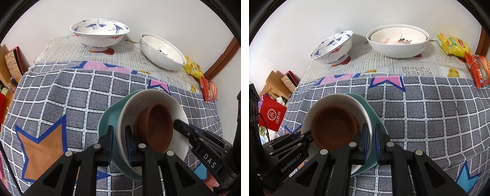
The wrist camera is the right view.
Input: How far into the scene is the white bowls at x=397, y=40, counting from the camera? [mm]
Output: ~278 millimetres
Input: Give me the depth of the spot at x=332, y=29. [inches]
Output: ~11 inches
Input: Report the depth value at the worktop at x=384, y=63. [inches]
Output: ~10 inches
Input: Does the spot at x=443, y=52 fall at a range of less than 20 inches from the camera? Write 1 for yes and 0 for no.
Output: 1
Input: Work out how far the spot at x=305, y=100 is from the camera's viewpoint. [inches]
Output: ~9 inches
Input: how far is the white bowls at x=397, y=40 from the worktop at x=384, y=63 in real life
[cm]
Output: ~13 centimetres
